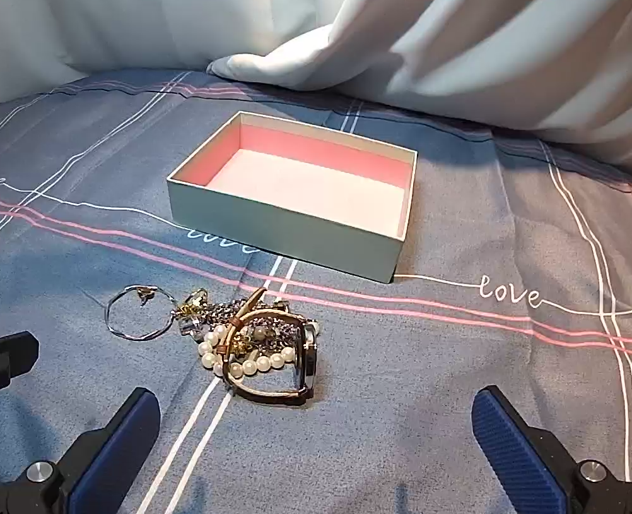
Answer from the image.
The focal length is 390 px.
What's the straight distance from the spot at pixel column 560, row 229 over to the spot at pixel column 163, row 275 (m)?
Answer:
0.391 m.
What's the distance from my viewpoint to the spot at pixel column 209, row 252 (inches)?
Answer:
12.4 in.
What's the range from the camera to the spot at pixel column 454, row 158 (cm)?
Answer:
46.6 cm.
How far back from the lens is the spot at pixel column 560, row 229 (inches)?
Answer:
14.1 in.
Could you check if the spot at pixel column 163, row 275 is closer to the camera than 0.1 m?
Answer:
No.
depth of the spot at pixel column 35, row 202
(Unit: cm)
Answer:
35.2 cm.
